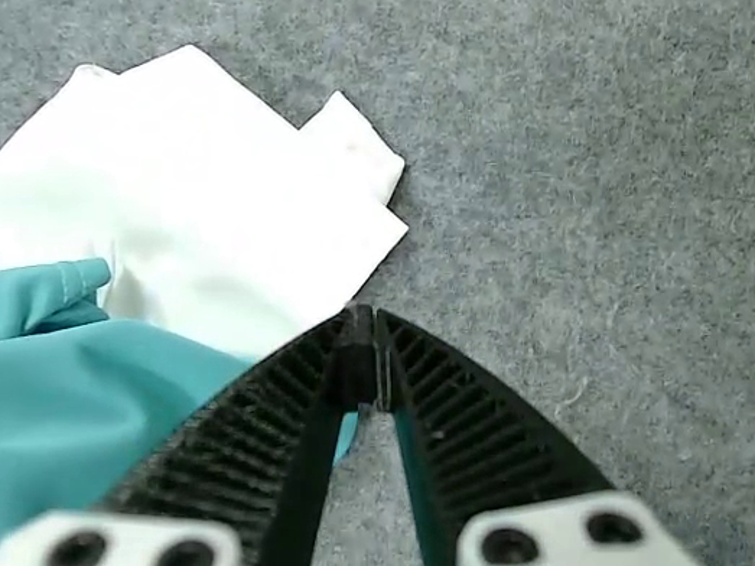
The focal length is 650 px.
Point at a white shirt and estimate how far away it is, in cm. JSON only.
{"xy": [198, 197], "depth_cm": 23.4}
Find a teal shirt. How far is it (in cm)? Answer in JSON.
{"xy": [57, 413], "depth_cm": 17.4}
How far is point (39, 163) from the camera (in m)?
0.233
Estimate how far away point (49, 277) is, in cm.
20.2
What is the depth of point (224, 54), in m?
0.247
